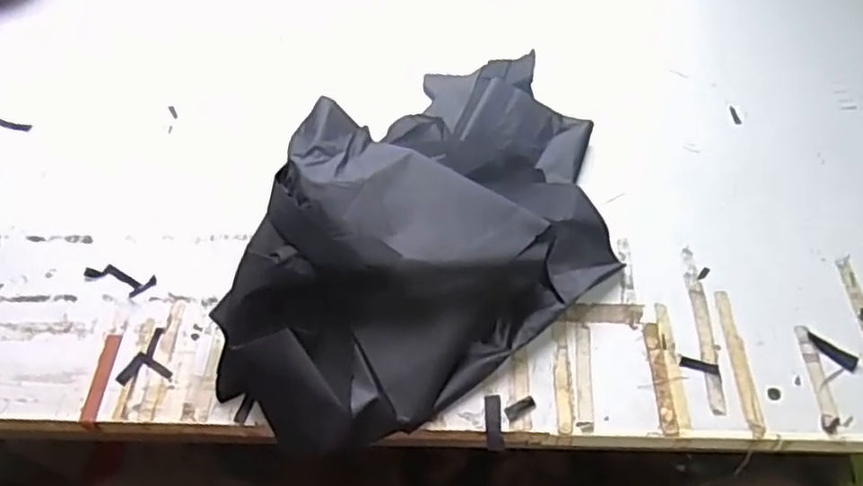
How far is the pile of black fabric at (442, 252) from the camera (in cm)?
47.2
